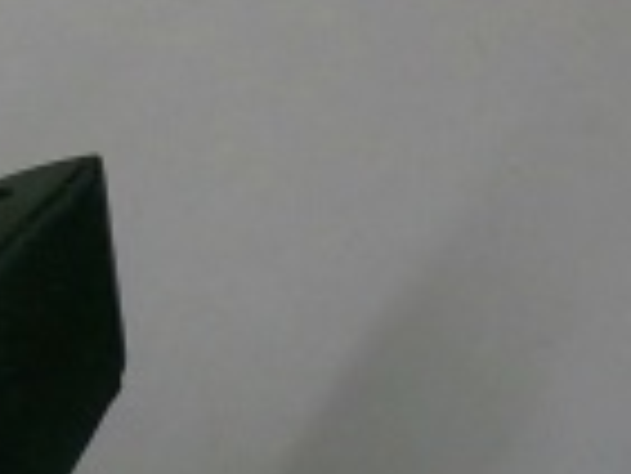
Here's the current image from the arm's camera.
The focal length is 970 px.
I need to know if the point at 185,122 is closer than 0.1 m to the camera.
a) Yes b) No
b)
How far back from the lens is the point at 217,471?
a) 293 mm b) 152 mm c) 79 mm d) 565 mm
b)
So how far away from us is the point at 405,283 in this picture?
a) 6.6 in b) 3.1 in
a)
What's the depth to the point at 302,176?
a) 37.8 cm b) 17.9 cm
b)
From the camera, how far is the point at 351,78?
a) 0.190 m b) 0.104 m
a)
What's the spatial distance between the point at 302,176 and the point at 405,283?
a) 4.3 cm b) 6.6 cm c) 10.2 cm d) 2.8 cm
d)
